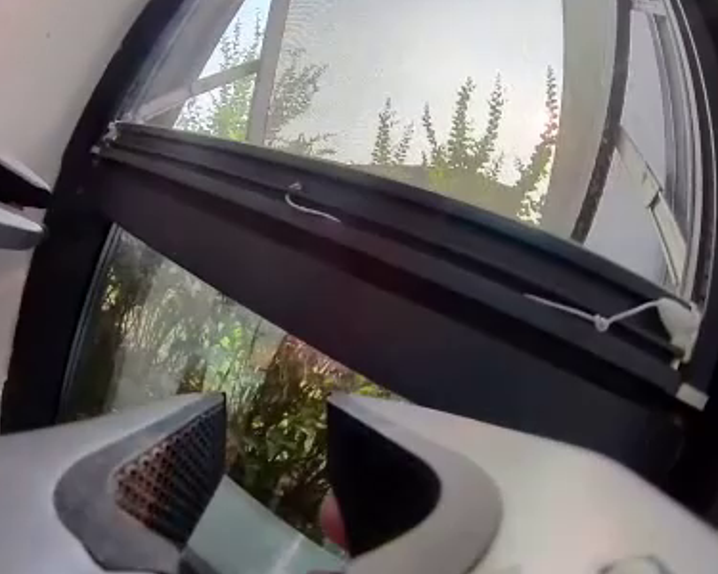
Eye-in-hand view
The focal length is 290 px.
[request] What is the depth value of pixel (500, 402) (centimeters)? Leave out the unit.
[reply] 19
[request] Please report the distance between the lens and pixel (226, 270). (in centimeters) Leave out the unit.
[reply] 23
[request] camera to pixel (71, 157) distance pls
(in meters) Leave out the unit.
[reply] 0.26
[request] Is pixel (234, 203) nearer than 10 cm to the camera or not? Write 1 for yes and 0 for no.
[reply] 0
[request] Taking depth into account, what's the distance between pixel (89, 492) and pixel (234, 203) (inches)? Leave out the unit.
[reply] 9
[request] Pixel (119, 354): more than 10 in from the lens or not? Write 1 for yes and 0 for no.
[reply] 1
